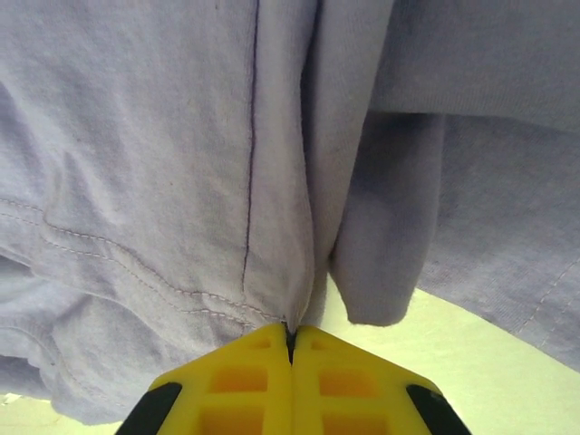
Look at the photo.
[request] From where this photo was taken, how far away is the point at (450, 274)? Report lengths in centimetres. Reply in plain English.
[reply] The point at (450, 274) appears at a camera distance of 11.0 cm.
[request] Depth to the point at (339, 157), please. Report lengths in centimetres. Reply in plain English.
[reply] The camera is separated from the point at (339, 157) by 7.6 cm.
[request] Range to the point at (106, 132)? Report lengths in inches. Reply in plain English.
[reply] The camera is separated from the point at (106, 132) by 4.3 in.
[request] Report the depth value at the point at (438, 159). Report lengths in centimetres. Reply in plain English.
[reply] The point at (438, 159) lies at roughly 8.6 cm from the camera.
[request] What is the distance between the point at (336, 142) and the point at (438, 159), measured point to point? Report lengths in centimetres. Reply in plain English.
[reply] Going straight from the point at (336, 142) to the point at (438, 159) covers 2.8 cm.
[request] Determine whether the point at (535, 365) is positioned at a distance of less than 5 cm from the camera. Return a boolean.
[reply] False
